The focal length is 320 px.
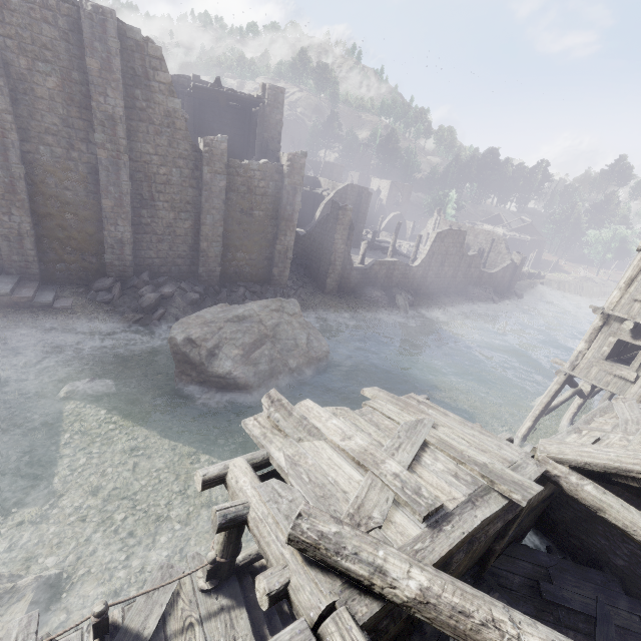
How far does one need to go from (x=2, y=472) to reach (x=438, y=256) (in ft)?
109

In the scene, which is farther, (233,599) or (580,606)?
(580,606)

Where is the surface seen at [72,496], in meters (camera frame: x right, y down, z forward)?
(-7.06, 5.00, 9.12)

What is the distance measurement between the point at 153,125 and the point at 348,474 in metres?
19.5

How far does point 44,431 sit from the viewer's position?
35.2ft

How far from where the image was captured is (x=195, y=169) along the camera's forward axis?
1847 cm

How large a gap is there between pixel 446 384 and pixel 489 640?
18.3 meters

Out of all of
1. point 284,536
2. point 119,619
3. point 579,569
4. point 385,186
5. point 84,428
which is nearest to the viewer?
point 284,536

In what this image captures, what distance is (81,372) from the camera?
13617 mm

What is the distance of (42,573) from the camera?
282 inches

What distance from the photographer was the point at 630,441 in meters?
5.96

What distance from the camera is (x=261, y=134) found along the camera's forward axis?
23.5 metres

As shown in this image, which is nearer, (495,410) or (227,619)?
(227,619)

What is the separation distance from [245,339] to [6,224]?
12.9 metres

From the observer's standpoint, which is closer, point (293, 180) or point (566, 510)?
point (566, 510)

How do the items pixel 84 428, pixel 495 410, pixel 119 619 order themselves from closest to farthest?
pixel 119 619 < pixel 84 428 < pixel 495 410

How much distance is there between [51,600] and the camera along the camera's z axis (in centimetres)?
697

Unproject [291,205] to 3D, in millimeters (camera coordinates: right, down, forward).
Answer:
(-1923, -7727, 21594)

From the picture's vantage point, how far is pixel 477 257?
36500 millimetres

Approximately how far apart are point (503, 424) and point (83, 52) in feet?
88.5

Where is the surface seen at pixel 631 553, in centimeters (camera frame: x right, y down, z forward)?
(828, 620, 853)

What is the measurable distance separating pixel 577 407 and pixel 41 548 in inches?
886

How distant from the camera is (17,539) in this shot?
791 cm
